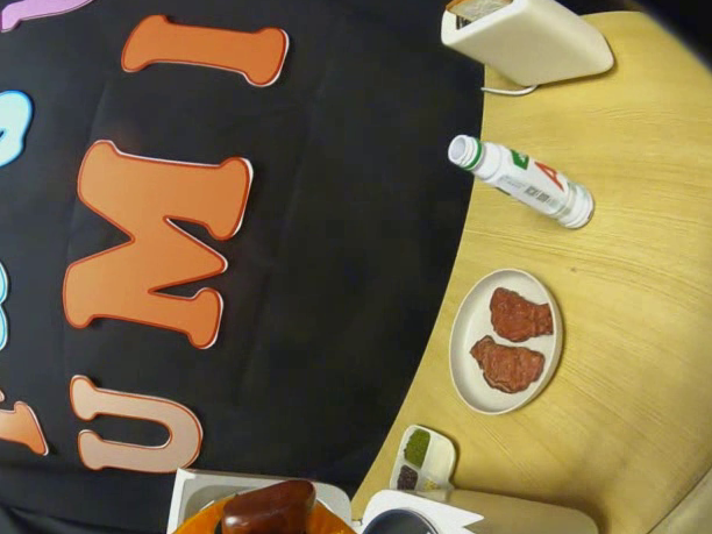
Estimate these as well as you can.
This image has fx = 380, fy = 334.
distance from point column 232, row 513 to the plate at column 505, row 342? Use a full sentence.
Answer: Measured point to point, point column 232, row 513 and the plate at column 505, row 342 are 46.9 cm apart.
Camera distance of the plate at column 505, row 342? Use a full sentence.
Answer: In camera coordinates, the plate at column 505, row 342 has a depth of 47.9 cm.
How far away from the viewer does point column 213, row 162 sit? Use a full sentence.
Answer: Seen from the camera, point column 213, row 162 lies at a depth of 56.5 cm.
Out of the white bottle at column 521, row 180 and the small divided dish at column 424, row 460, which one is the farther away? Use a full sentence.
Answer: Of the white bottle at column 521, row 180 and the small divided dish at column 424, row 460, the more remote from the camera is the small divided dish.
